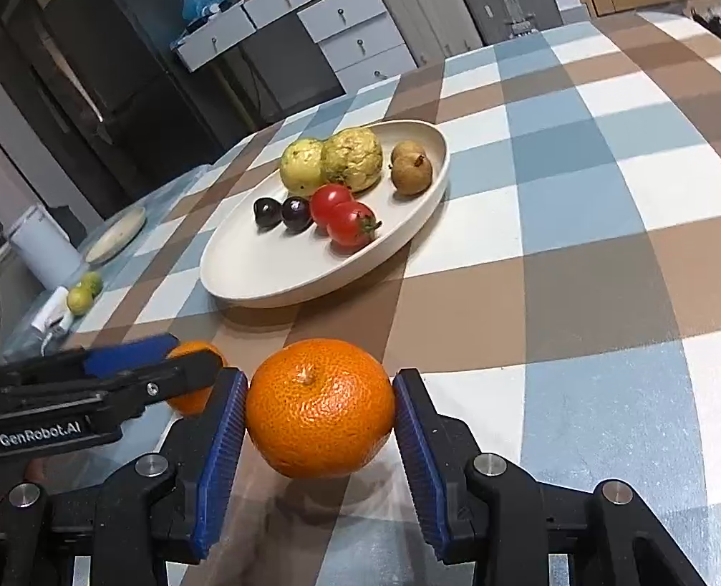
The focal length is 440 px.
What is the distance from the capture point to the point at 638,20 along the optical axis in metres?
0.361

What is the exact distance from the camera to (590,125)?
264 millimetres

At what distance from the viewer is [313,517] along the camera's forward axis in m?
0.161

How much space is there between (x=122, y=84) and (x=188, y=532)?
2.710 m

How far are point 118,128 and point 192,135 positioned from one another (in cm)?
58.7

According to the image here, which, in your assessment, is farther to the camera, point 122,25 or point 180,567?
point 122,25

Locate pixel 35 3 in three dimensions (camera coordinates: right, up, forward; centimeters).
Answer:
(-195.1, 177.8, 168.3)

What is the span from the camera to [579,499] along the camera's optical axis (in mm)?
76

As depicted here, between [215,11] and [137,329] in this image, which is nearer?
[137,329]

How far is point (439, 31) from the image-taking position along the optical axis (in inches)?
70.37

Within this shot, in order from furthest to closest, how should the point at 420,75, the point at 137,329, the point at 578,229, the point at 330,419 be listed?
the point at 420,75 → the point at 137,329 → the point at 578,229 → the point at 330,419

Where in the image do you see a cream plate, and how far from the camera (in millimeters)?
(270, 274), 310 millimeters

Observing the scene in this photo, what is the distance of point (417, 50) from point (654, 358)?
200.7 cm

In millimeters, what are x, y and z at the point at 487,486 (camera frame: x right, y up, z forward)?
(24, -36, 75)

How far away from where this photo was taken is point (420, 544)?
135 millimetres

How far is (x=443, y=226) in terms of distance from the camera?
0.263 meters

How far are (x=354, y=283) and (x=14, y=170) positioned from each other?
12.338 ft

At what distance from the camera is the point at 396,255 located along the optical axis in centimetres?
26.5

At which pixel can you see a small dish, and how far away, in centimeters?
(116,235), 100.1 centimeters
